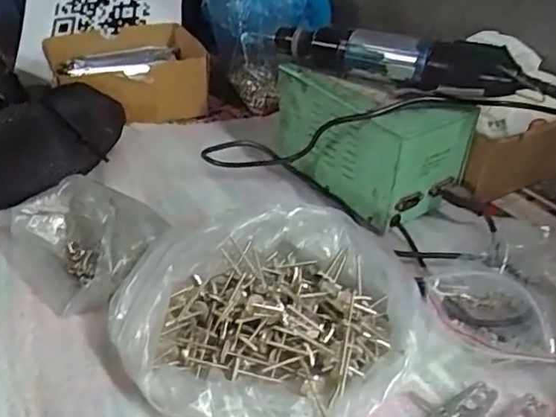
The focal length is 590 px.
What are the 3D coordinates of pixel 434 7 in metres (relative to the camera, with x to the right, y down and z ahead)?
(0.192, -0.248, 0.735)

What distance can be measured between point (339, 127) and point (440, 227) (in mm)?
117

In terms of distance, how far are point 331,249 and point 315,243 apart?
1.4 centimetres

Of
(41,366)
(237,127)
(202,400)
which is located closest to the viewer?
(202,400)

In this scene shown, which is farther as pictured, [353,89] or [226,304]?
[353,89]

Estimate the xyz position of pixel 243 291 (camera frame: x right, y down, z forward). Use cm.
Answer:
(-2.4, 5.6, 39.8)

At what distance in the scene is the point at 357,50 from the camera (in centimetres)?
50.3

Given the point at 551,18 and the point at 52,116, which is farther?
the point at 551,18

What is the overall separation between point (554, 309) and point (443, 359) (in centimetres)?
8.1

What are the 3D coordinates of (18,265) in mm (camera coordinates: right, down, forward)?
(-197, 43, 439)

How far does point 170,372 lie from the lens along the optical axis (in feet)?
1.152

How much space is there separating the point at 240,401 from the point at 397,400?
0.325 ft

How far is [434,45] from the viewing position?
468 millimetres

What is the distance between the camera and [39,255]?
44.6 cm

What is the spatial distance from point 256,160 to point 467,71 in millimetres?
194

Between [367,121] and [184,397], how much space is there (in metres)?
0.251

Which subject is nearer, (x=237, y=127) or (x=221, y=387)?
(x=221, y=387)

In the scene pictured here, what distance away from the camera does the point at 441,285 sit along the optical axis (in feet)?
1.414

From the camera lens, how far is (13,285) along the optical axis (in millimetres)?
425

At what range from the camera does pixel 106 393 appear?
1.148 ft

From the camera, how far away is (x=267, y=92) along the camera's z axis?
67.2 cm

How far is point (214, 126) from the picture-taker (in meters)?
0.633

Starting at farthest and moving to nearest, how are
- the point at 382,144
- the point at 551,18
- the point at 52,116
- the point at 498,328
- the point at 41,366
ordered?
1. the point at 551,18
2. the point at 52,116
3. the point at 382,144
4. the point at 498,328
5. the point at 41,366
